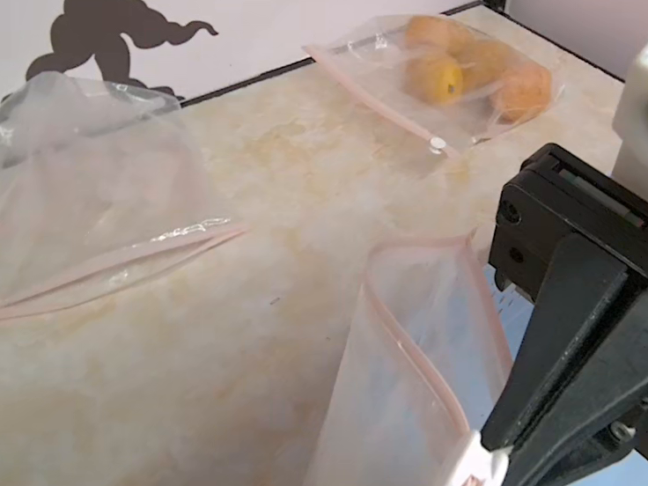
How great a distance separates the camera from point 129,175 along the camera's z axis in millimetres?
630

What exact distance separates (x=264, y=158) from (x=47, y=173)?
0.200m

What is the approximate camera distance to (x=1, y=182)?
24.80 inches

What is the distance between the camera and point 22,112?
66.3cm

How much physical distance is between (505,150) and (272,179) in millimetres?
261

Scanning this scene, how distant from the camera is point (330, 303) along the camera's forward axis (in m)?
0.512

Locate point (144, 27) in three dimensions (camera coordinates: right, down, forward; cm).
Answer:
(-18.7, -22.3, 70.2)

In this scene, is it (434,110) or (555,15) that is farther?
(555,15)

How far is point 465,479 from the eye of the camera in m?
0.116

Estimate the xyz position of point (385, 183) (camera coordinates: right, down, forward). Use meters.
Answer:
(0.069, -0.059, 0.617)

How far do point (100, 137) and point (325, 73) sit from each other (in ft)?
0.879

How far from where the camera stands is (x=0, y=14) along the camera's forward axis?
62.0 cm

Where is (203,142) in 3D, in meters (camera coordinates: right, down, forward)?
(-0.119, -0.102, 0.671)

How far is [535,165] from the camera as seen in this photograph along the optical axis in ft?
0.586

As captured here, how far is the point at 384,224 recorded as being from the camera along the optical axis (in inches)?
22.69

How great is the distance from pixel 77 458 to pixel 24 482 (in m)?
0.030

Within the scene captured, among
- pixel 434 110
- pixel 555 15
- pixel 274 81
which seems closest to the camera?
pixel 434 110

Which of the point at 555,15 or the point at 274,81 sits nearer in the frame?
the point at 274,81

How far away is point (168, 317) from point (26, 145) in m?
0.265

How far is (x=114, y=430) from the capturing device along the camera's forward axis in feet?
1.461

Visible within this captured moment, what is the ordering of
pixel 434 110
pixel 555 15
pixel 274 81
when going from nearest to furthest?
pixel 434 110 < pixel 274 81 < pixel 555 15

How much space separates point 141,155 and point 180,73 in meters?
0.144
